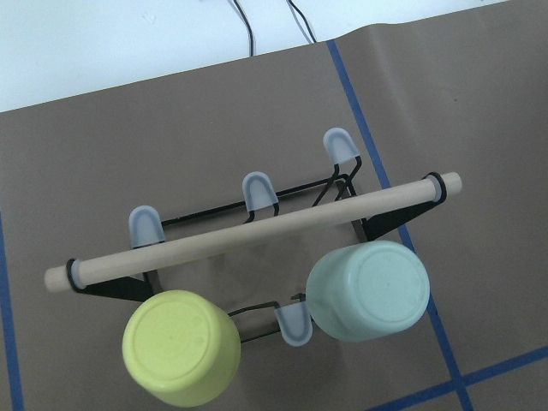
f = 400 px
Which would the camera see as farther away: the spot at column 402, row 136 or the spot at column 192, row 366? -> The spot at column 402, row 136
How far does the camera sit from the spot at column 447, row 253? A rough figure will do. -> 42 cm
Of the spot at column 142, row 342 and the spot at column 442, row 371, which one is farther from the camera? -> The spot at column 442, row 371
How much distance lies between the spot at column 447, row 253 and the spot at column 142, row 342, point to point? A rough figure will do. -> 32 cm
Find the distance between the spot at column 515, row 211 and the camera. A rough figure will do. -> 44 cm
